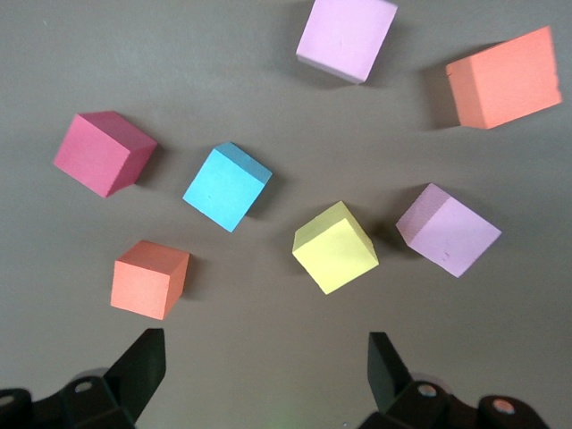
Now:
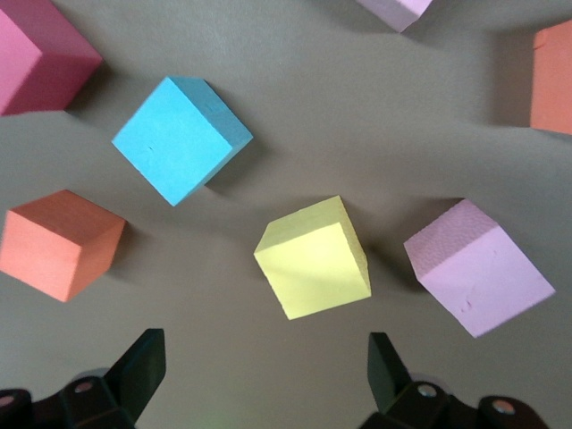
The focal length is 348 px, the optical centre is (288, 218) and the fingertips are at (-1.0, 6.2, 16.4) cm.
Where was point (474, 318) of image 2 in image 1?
[453, 263]
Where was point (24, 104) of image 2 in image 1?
[117, 186]
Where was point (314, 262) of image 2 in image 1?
[334, 249]
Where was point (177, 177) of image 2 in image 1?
[231, 212]
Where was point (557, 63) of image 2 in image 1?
[461, 85]
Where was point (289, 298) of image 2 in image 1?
[322, 279]
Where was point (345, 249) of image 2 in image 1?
[354, 236]
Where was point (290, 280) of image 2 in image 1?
[320, 265]
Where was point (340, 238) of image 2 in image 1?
[348, 229]
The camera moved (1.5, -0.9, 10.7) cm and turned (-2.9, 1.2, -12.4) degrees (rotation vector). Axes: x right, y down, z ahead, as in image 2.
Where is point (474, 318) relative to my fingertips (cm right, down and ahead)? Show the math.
In image 1: (453, 263)
Lens distortion: small
Without the rotation = (453, 263) rotated by (2.9, -1.2, 12.4) degrees = (432, 278)
Disparity in x = 432 - 474 = -42 px
Pixels from centre = 432 - 288 = 144 px
Depth = (focal length × move right - pixels from centre × move ahead) / disparity = (348 × 1.5 - 144 × 10.7) / (-42) = (522 - 1540.8) / (-42) = -1018.8 / (-42) = 24.3 cm
Right of the camera ≈ 13.1 cm
Down from the camera ≈ 7.1 cm
Offset = (right, down, depth) - fingertips = (13.1, 7.1, 24.3) - (-1.0, 6.2, 16.4) = (14.1, 0.9, 7.9) cm
Would closing now pinch that exact spot? no
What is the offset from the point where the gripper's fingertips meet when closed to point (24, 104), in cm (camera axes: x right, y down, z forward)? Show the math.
In image 1: (117, 186)
Lens distortion: small
Without the rotation = (117, 186) rotated by (2.9, -1.2, 12.4) degrees = (119, 130)
Disparity in x = 119 - 24 = 95 px
Pixels from centre = 119 - 288 = -169 px
Depth = (focal length × move right - pixels from centre × move ahead) / disparity = (348 × 1.5 - (-169) × 10.7) / 95 = (522 - (-1808.3)) / 95 = 2330.3 / 95 = 24.5 cm
Right of the camera ≈ -18.9 cm
Down from the camera ≈ -8.2 cm
Offset = (right, down, depth) - fingertips = (-18.9, -8.2, 24.5) - (-1.0, 6.2, 16.4) = (-17.9, -14.4, 8.1) cm
Would closing now pinch that exact spot? no
